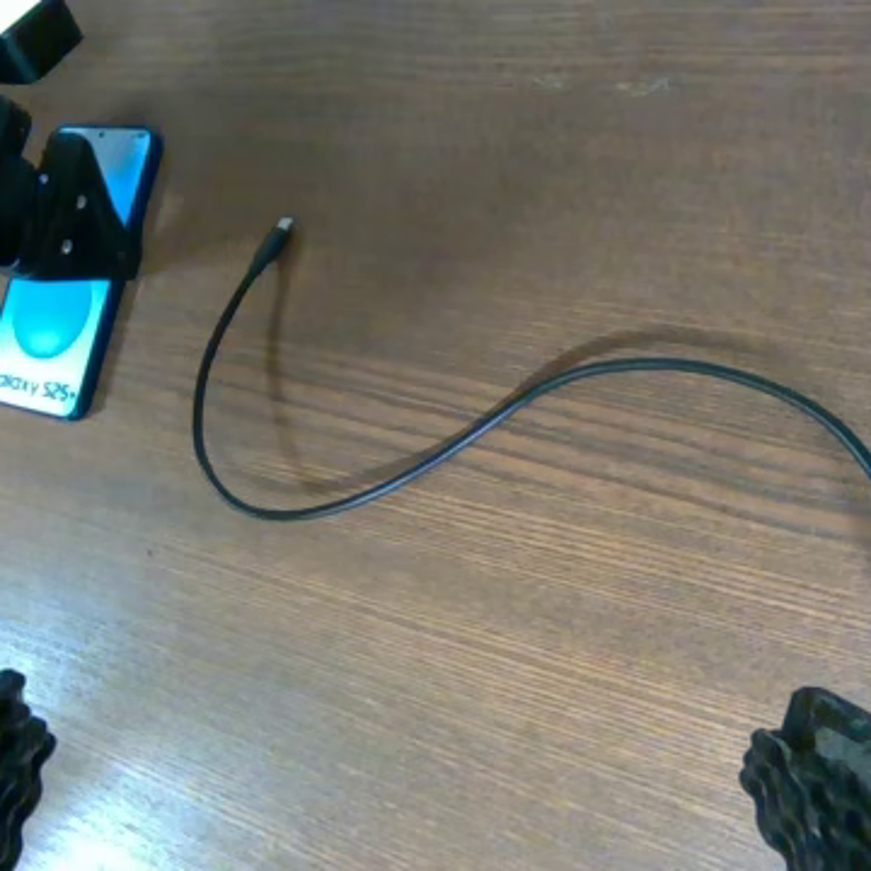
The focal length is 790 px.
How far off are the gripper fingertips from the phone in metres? 0.376 m
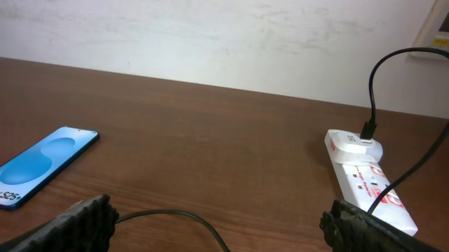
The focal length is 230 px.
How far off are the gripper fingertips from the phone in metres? 0.330 m
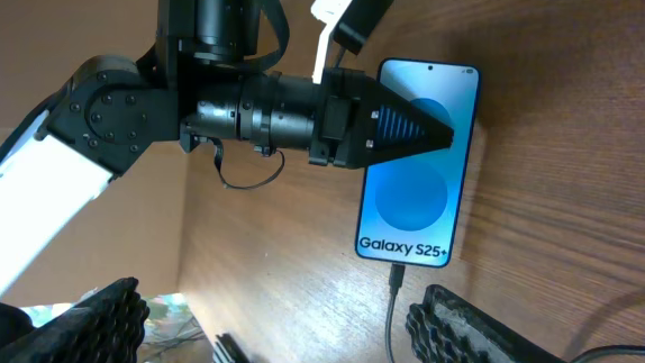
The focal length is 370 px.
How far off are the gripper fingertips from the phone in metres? 0.212 m
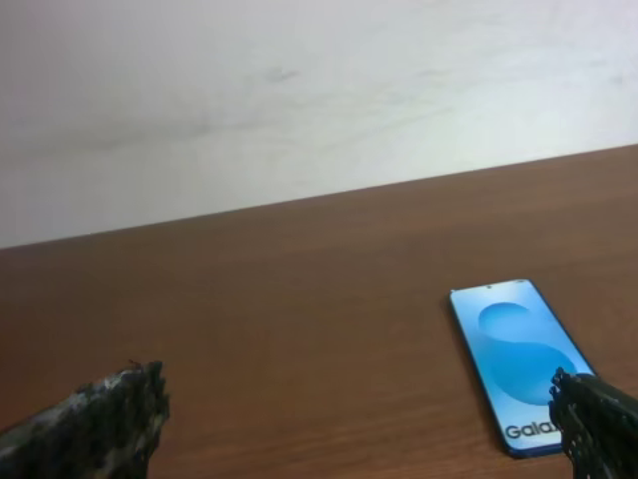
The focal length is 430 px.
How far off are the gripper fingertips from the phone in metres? 0.254 m
